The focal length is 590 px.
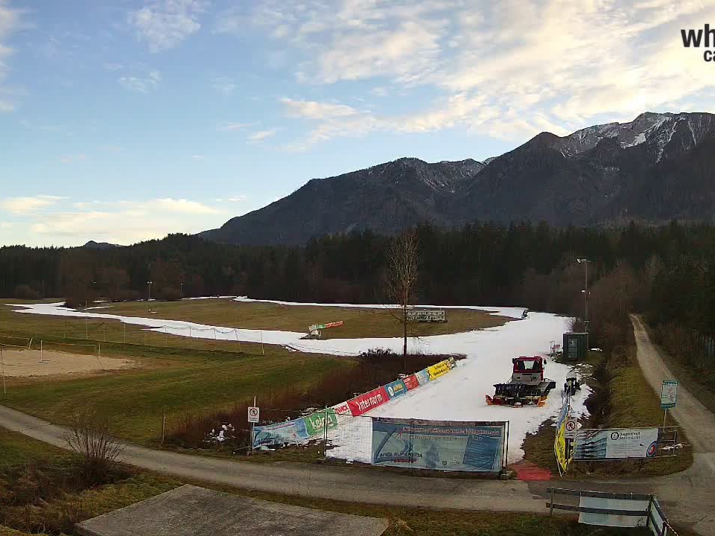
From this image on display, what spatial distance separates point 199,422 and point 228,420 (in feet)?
4.40

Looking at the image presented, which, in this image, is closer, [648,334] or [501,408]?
[501,408]

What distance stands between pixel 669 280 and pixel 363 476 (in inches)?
2164

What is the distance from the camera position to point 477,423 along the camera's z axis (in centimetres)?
2031

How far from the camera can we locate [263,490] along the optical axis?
18861 mm

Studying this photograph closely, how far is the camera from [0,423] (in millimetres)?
26578

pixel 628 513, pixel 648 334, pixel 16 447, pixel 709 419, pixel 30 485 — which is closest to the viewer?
pixel 628 513

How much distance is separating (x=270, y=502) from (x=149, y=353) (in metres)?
46.2

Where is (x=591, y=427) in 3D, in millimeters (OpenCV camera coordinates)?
(11097, 7602, 28354)

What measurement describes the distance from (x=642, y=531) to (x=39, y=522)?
15.4 m

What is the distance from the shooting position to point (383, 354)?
50713 millimetres

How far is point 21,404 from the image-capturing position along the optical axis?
31.6 m

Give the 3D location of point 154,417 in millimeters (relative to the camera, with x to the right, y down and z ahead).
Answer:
(-10498, 7727, 29956)

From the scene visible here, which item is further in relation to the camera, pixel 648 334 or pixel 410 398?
pixel 648 334

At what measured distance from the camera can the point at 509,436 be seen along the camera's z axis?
86.5 ft

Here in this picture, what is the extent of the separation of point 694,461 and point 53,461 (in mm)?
22324

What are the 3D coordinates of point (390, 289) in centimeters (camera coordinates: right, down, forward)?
(346, 236, 6246)

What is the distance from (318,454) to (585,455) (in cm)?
990

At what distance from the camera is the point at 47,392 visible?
35.4 metres

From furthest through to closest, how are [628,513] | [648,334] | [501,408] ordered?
[648,334]
[501,408]
[628,513]

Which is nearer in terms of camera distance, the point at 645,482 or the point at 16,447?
the point at 645,482

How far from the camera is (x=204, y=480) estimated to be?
19.7 meters

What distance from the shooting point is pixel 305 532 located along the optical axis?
591 inches
